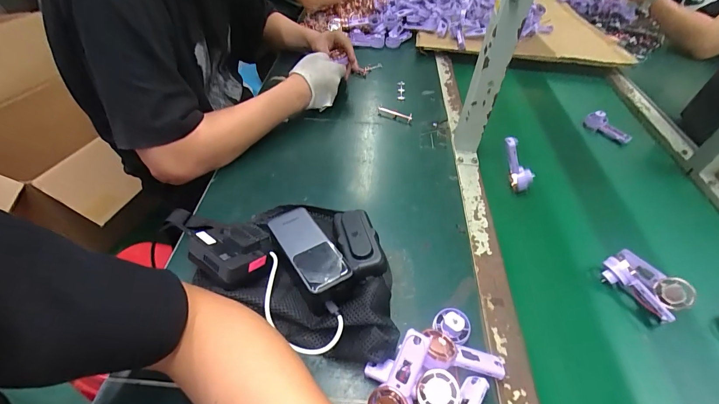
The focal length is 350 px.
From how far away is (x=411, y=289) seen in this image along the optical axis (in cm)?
43.8

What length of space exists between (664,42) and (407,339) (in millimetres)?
1282

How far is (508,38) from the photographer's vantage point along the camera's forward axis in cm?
49.4

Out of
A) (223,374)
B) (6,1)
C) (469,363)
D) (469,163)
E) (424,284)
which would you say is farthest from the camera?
(6,1)

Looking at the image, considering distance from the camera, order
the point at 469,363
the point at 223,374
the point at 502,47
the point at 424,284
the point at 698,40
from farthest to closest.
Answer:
the point at 698,40, the point at 502,47, the point at 424,284, the point at 469,363, the point at 223,374

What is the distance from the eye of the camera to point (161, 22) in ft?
1.534

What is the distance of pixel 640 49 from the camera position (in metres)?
1.040

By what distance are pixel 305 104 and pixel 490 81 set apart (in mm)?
321

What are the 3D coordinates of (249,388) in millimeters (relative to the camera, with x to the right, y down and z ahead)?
(-87, 148, 274)

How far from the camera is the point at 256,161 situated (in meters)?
0.577

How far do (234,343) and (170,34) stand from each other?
0.432 m

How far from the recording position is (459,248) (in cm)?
48.3

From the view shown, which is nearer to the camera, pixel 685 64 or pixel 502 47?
pixel 502 47

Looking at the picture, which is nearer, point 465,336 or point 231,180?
point 465,336

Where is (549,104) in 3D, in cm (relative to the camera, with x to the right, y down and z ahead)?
(45.2, -23.3, 82.4)

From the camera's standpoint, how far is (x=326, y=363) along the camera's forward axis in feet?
1.234

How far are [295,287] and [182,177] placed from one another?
10.05 inches

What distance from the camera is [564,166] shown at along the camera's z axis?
77.5 centimetres

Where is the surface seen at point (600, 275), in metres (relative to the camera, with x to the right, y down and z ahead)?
(0.323, 0.099, 0.465)

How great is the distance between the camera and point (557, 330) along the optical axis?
0.523 m

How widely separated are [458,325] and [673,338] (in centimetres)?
28.5

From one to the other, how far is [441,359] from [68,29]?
0.615 m

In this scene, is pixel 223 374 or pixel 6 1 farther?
pixel 6 1
